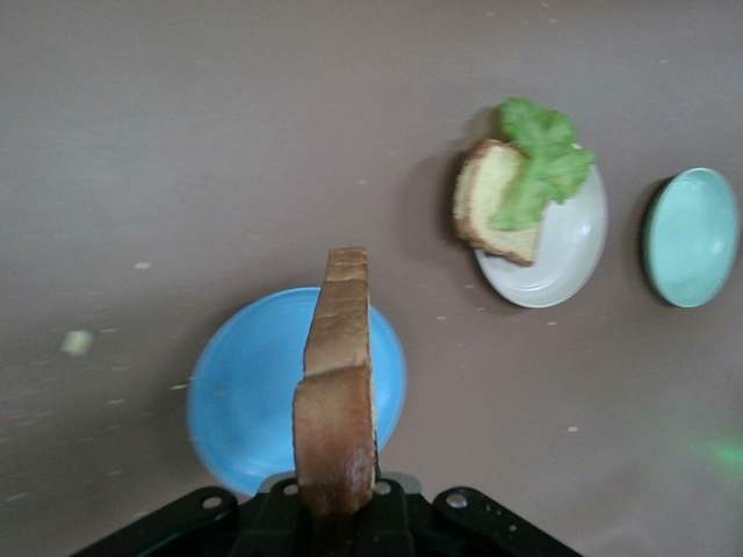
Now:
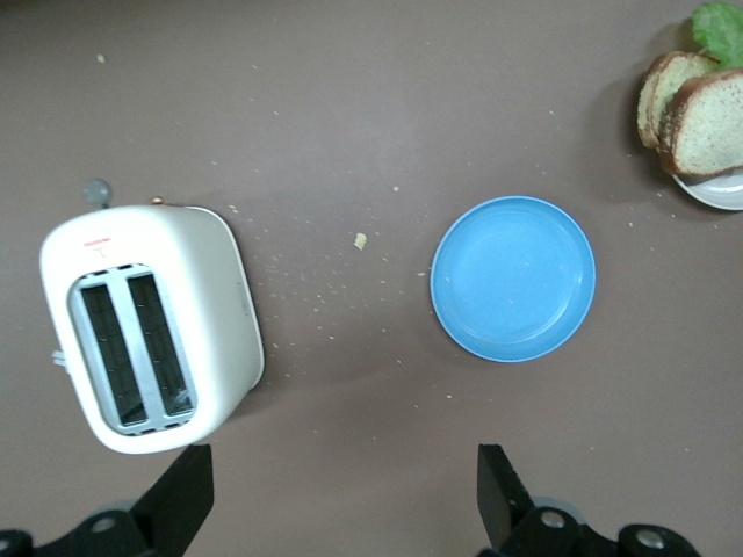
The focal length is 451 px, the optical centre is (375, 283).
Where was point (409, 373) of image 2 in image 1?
hidden
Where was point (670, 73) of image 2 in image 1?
[488, 163]
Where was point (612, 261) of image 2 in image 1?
[419, 360]
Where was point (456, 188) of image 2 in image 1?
[235, 269]
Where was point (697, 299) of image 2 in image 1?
[495, 396]
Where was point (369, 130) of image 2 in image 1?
[100, 173]
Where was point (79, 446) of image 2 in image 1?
out of view
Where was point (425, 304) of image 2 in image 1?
[183, 429]
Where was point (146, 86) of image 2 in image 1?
out of view
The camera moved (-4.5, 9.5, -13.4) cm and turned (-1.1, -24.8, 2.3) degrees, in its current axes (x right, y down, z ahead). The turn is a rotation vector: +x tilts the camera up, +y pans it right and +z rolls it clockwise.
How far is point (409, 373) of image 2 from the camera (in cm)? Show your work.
Match in image 1: hidden, so can't triangulate
Estimated depth: about 56.4 cm
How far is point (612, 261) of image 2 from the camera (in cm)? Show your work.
Match in image 1: (419, 360)
Lens distortion: small
Without the rotation = (419, 360) rotated by (1.1, 24.8, -2.3) degrees = (642, 356)
Disparity in y = 356 - 261 = 95 px
Pixels from centre = 356 - 283 = 73 px
Depth = (focal length * move down - pixels from centre * move ahead) / disparity = (451 * 9.5 - 73 * (-13.4)) / 95 = (4284.5 - (-978.2)) / 95 = 5262.7 / 95 = 55.4 cm
